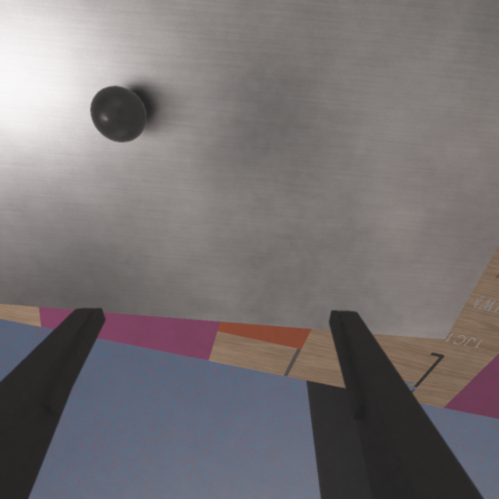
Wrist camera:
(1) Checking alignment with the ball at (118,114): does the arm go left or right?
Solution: The side of the gripper that the ball at (118,114) is on is the left.
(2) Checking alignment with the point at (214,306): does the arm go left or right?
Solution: The side of the gripper that the point at (214,306) is on is the left.
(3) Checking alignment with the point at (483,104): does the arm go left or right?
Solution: The side of the gripper that the point at (483,104) is on is the right.
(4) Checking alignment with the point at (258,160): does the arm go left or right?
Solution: The side of the gripper that the point at (258,160) is on is the right.
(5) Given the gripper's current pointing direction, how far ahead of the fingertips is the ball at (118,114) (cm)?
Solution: The remaining forward travel before the fingers are even with the ball at (118,114) is 9.3 centimetres.
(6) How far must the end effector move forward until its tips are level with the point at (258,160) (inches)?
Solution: The fingertips would come level with the point at (258,160) after a forward move of 4.6 inches.
